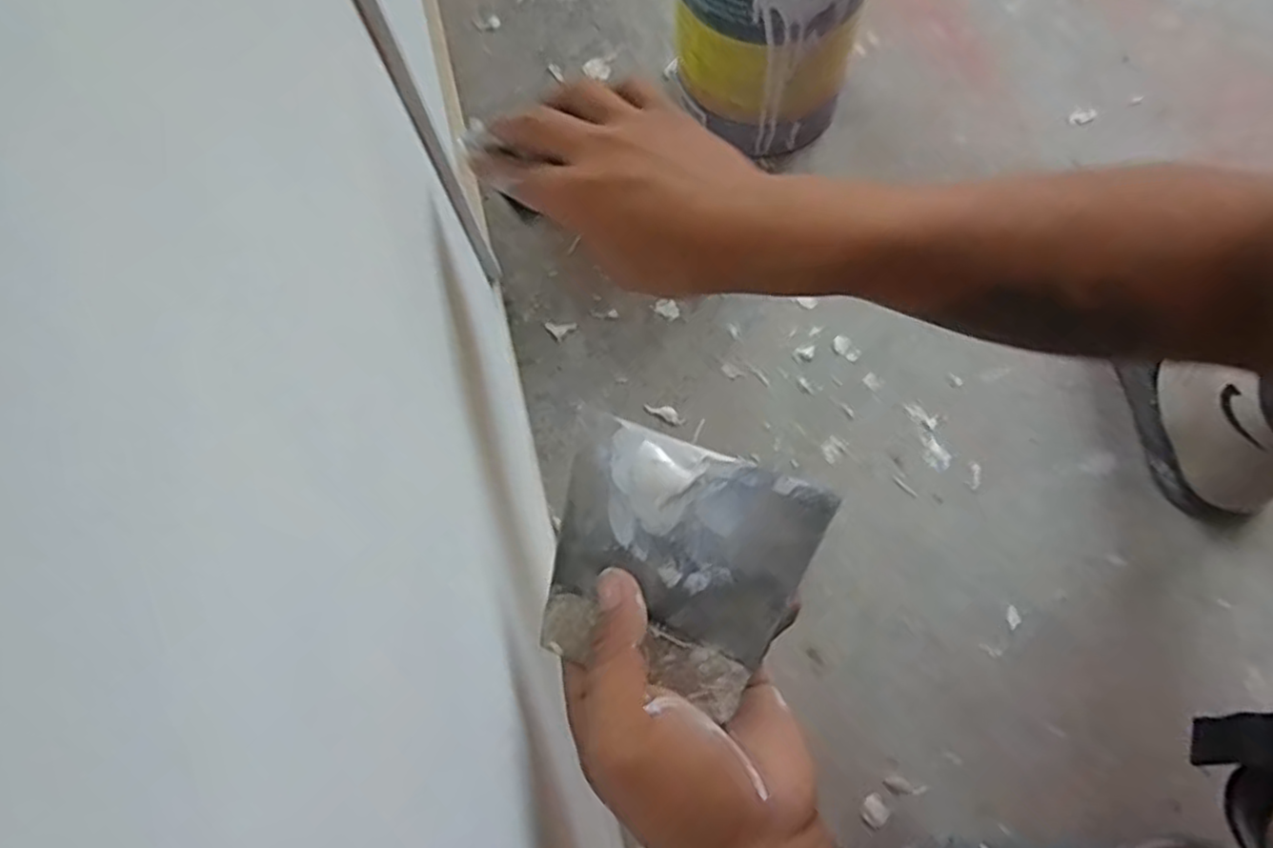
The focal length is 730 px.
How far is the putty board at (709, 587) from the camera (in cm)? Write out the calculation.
Edge pixels: (561, 520), (790, 613)
Actual span ≈ 9.7 cm
Span in the image = √((790 - 561)² + (613 - 520)²) = 247 px
Depth = focal length · actual span / span in the image = 730 · 9.7 / 247 = 28.7 cm
